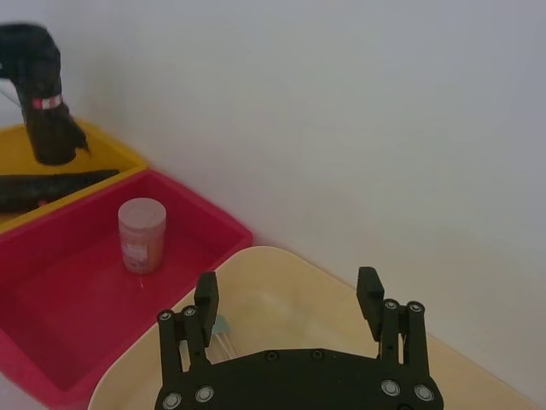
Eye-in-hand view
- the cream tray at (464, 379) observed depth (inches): 12.7
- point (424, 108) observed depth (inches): 10.2
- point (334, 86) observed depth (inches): 11.4
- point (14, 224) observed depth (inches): 12.8
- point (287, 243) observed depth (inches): 15.6
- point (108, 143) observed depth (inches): 18.6
